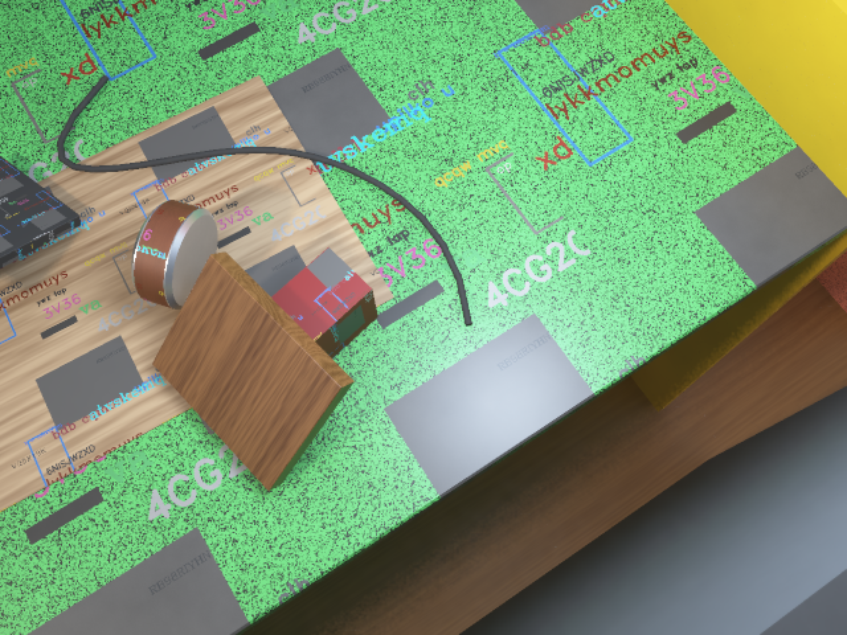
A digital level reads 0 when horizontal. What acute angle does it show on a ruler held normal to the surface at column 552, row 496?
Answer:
90 degrees
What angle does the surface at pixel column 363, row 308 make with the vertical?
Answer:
0 degrees
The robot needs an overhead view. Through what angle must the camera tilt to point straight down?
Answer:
19 degrees
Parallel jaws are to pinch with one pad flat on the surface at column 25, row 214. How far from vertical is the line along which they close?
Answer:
28 degrees
